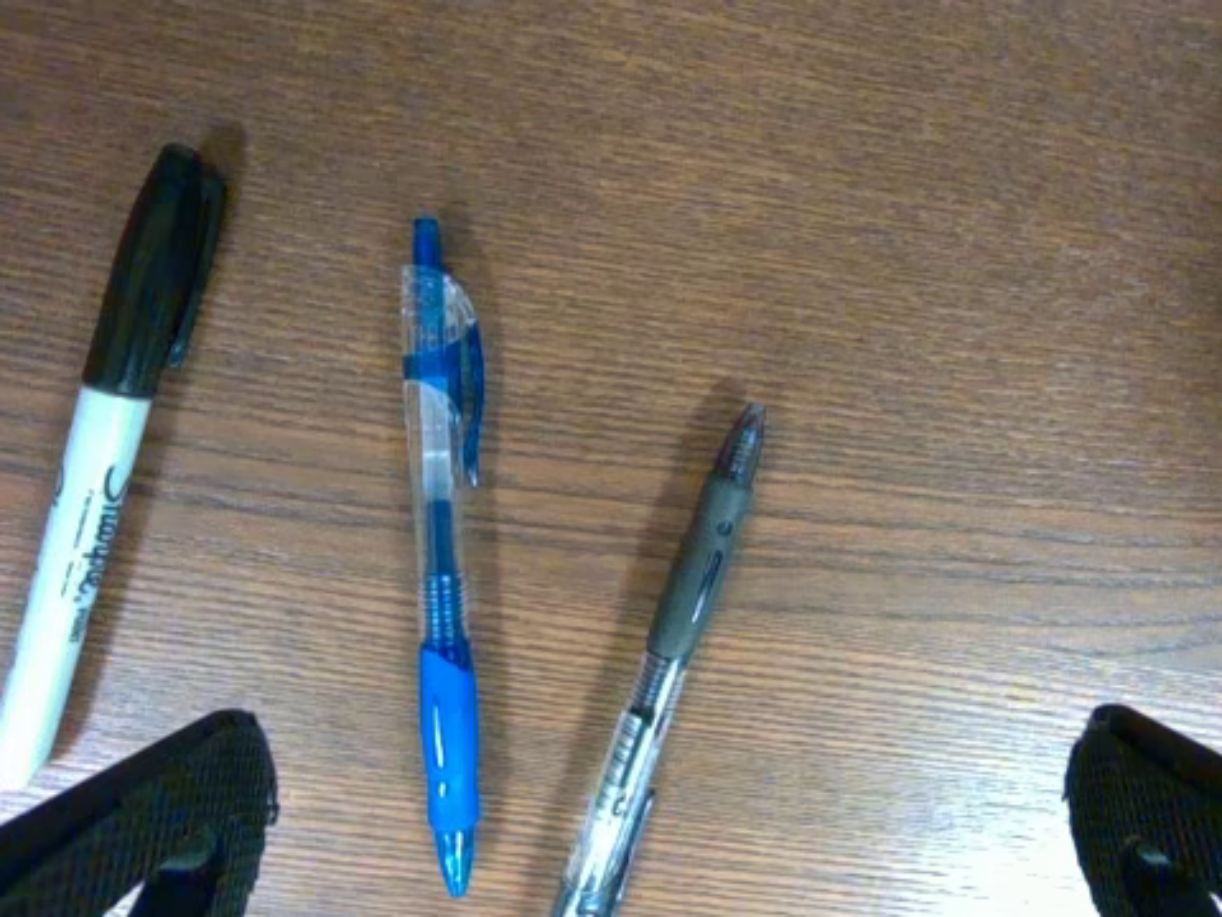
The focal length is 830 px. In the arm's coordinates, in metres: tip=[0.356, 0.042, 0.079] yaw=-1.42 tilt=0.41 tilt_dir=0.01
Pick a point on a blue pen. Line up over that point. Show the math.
Blue pen: pixel (436, 309)
Spot straight below the gripper: (658, 598)
Gap right in the image ≈ -0.045 m
Gap up in the image ≈ 0.061 m
Image right, in the arm's axes = (cos(yaw), sin(yaw)) = (cos(-1.42), sin(-1.42)) = (0.150, -0.989)
Image up, in the arm's axes = (-sin(yaw), cos(yaw)) = (0.989, 0.150)
Move = gap right * image right + gap up * image up = -0.045 * (0.150, -0.989) + 0.061 * (0.989, 0.150) = (0.054, 0.054) m
Goal = tip + move = (0.356, 0.042) + (0.054, 0.054) = (0.410, 0.096) m
Distance to move = sqrt(0.054^2 + 0.054^2) = 0.076 m
Lined up before the move (within 0.02 m)? 0.076 >= 0.02, so no
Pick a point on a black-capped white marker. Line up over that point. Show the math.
Black-capped white marker: pixel (169, 238)
Spot straight below the gripper: (658, 598)
Gap right in the image ≈ -0.096 m
Gap up in the image ≈ 0.073 m
Image right, in the arm's axes = (cos(yaw), sin(yaw)) = (cos(-1.42), sin(-1.42)) = (0.150, -0.989)
Image up, in the arm's axes = (-sin(yaw), cos(yaw)) = (0.989, 0.150)
Move = gap right * image right + gap up * image up = -0.096 * (0.150, -0.989) + 0.073 * (0.989, 0.150) = (0.058, 0.106) m
Goal = tip + move = (0.356, 0.042) + (0.058, 0.106) = (0.414, 0.148) m
Distance to move = sqrt(0.058^2 + 0.106^2) = 0.121 m
Lined up before the move (within 0.02 m)? 0.121 >= 0.02, so no
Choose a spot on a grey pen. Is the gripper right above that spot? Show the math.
Grey pen: pixel (612, 831)
Spot straight below the gripper: (658, 598)
Gap right in the image ≈ -0.010 m
Gap up in the image ≈ -0.051 m
Image right, in the arm's axes = (cos(yaw), sin(yaw)) = (cos(-1.42), sin(-1.42)) = (0.150, -0.989)
Image up, in the arm's axes = (-sin(yaw), cos(yaw)) = (0.989, 0.150)
Move = gap right * image right + gap up * image up = -0.010 * (0.150, -0.989) + (-0.051) * (0.989, 0.150) = (-0.052, 0.002) m
Goal = tip + move = (0.356, 0.042) + (-0.052, 0.002) = (0.304, 0.044) m
Distance to move = sqrt((-0.052)^2 + 0.002^2) = 0.052 m
Lined up (within 0.02 m)? 0.052 >= 0.02, so no
